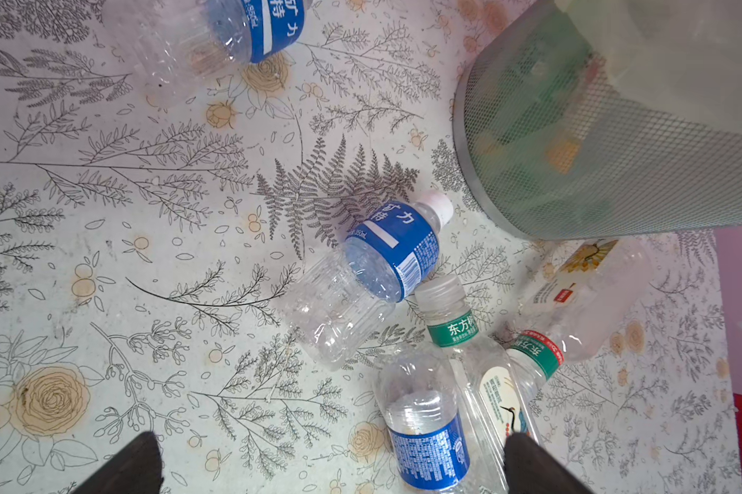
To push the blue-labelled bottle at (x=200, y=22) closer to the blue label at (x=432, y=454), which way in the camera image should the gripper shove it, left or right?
right

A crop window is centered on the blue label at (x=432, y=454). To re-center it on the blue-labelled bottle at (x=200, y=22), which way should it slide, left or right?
left

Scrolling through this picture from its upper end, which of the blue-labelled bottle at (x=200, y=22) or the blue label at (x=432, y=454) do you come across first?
the blue-labelled bottle

